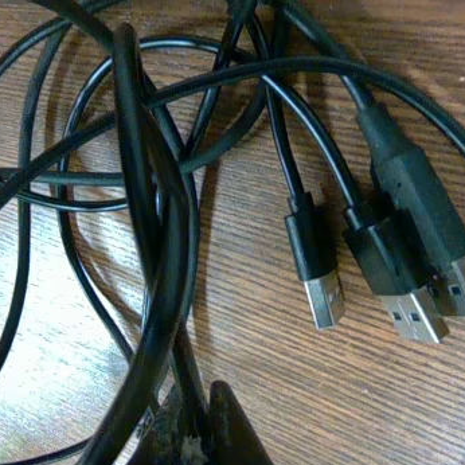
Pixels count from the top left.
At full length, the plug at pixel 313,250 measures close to 34 mm.
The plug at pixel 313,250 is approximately 10 mm in width.
